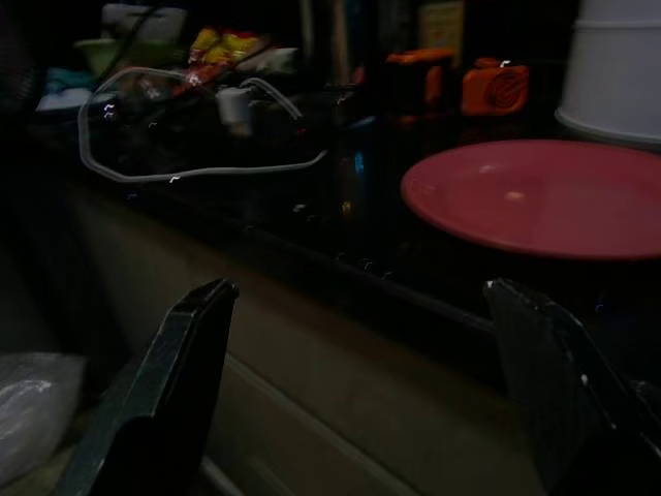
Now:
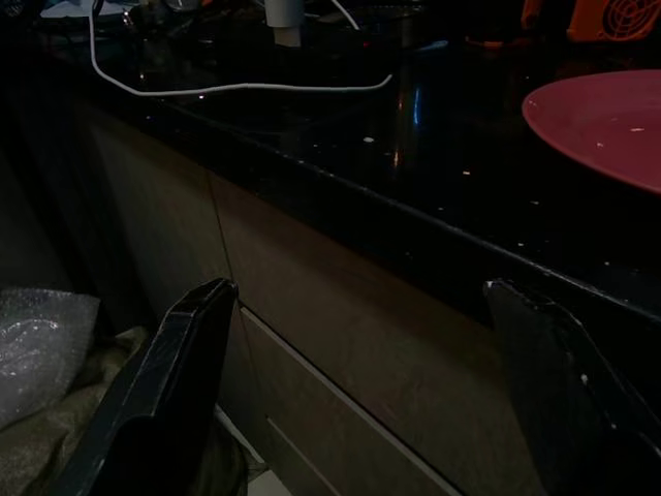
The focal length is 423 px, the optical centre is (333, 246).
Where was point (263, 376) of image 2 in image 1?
[241, 413]
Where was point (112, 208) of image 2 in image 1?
[96, 272]
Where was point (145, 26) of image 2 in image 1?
[125, 113]
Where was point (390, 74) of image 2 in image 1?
[324, 150]
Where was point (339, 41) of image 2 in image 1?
[281, 128]
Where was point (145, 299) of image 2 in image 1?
[129, 355]
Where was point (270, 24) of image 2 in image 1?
[223, 121]
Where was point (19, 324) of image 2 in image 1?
[11, 387]
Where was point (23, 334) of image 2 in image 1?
[15, 395]
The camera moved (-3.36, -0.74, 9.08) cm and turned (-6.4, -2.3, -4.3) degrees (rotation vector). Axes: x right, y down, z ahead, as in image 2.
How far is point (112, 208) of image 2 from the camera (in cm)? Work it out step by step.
Same point in image 1: (96, 272)
Lens distortion: small
Without the rotation = (96, 272) rotated by (6.4, 2.3, 4.3) degrees = (118, 208)
Parallax in x = 118 - 112 = 6 px, too small to triangulate
Depth: about 81.7 cm
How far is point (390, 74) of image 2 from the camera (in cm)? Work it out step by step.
Same point in image 1: (324, 150)
Lens distortion: small
Without the rotation = (324, 150) rotated by (6.4, 2.3, 4.3) degrees = (350, 99)
Parallax in x = 350 - 390 = -40 px
Pixels from centre = 350 - 333 = 17 px
Depth = (focal length * move right - pixels from centre * move ahead) / parallax = (423 * (-3.36) - 17 * 9.08) / (-40) = (-1421.28 - 154.36) / (-40) = -1575.64 / (-40) = 39.4 cm
